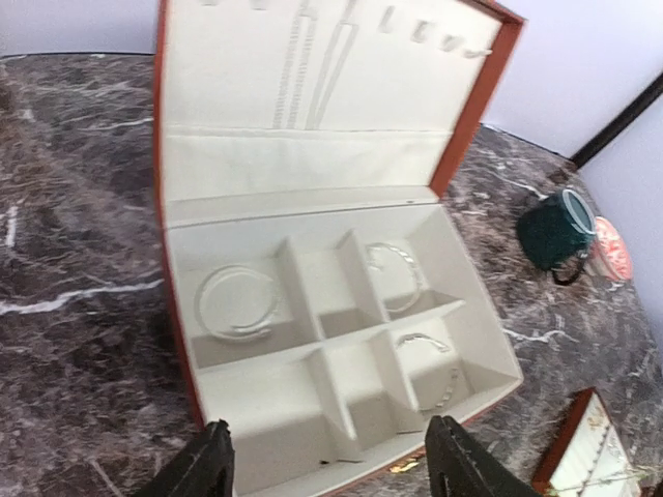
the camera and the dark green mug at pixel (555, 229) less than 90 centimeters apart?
Yep
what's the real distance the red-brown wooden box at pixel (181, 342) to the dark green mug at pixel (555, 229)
About 42.0 centimeters
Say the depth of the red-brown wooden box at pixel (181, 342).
About 18.1 centimeters
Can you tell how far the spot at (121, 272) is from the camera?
About 23.1 centimeters
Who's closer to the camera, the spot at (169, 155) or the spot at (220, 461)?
The spot at (220, 461)
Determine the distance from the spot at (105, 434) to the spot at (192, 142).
About 18.9 centimeters
